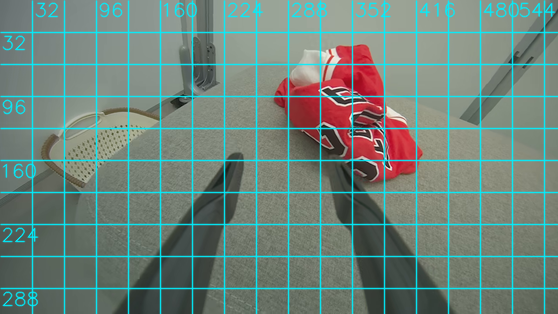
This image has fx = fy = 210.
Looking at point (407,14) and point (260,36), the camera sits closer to point (407,14).
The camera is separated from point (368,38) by 0.547m.
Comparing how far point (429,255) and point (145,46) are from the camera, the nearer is point (429,255).
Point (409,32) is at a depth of 0.518m.
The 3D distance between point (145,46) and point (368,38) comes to 0.593m.
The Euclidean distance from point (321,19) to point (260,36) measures 0.176m.
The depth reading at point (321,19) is 0.544m.
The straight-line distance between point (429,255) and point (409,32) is 0.547m.
